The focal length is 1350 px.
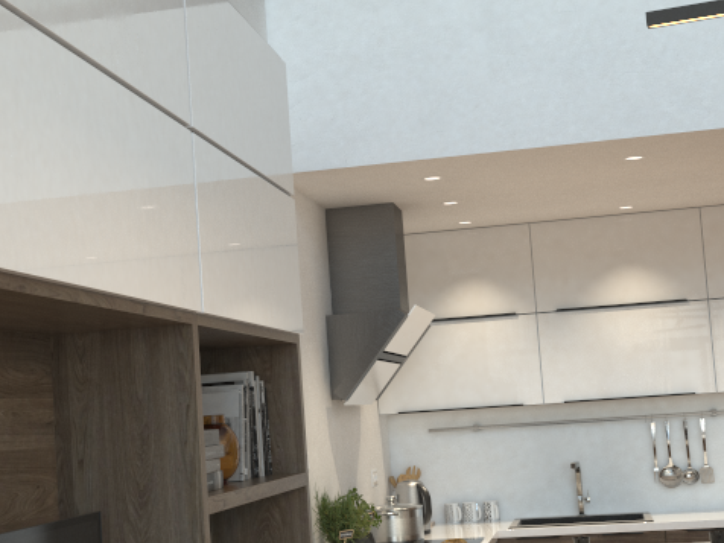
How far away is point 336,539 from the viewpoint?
16.9 feet

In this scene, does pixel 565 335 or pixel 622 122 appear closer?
pixel 622 122

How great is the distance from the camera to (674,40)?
4972mm

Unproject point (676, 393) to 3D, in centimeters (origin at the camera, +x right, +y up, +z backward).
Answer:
(159, -62, -688)

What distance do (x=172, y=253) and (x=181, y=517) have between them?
1.81 ft

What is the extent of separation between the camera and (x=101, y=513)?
276 centimetres

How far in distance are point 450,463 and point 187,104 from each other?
15.8 feet

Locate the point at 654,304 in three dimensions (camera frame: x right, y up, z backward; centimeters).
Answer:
(149, -17, -694)

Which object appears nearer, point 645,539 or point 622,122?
point 622,122

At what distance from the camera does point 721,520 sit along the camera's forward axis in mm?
6515

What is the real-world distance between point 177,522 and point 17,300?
2.79 ft

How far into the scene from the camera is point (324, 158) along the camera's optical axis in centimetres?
515

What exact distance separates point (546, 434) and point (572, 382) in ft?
1.46

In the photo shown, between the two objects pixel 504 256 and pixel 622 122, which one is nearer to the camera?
pixel 622 122

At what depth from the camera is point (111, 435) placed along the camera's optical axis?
278 centimetres

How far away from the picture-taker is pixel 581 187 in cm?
605

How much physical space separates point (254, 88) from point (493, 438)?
424cm

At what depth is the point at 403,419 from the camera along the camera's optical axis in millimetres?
7417

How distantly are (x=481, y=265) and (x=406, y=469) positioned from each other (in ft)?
3.98

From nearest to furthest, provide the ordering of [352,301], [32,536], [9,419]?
1. [32,536]
2. [9,419]
3. [352,301]

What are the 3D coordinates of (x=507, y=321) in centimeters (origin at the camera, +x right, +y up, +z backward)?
(75, -26, -705)

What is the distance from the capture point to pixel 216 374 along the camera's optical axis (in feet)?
11.7

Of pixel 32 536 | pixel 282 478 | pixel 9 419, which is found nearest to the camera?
pixel 32 536
